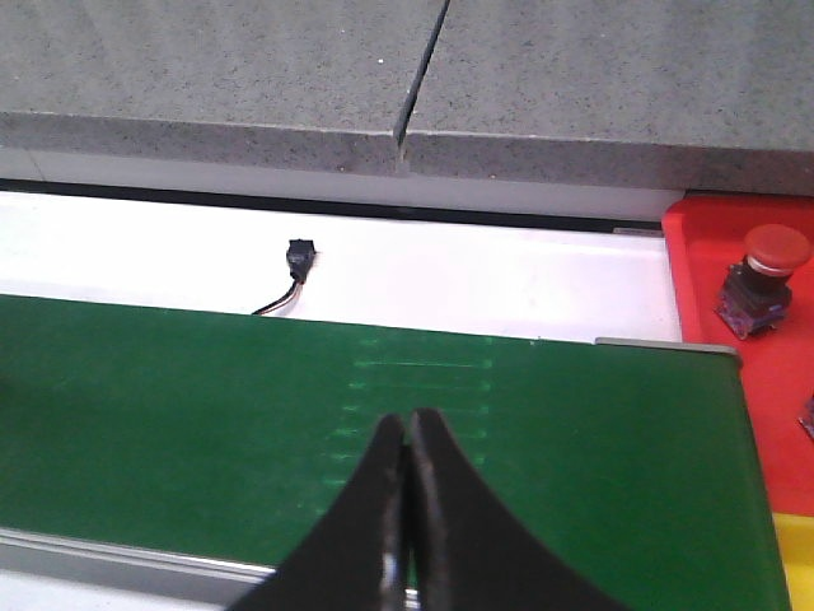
Q: How much reach is still needed along the approach axis to get level with the red cap, in cm? Roughly is fine. Leave out the unit.
A: 28
Q: How much reach is still needed along the approach axis to get level with the connector seen at (300, 255), in cm? Roughly is fine. Leave out the unit.
A: 39
Q: How much reach is still needed along the approach axis to get level with the red tray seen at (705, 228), in cm? Roughly is fine. Leave out the unit.
A: 38
Q: How much reach is still needed along the approach axis to get level with the green conveyor belt, in cm? Roughly is fine. Leave out the unit.
A: 19
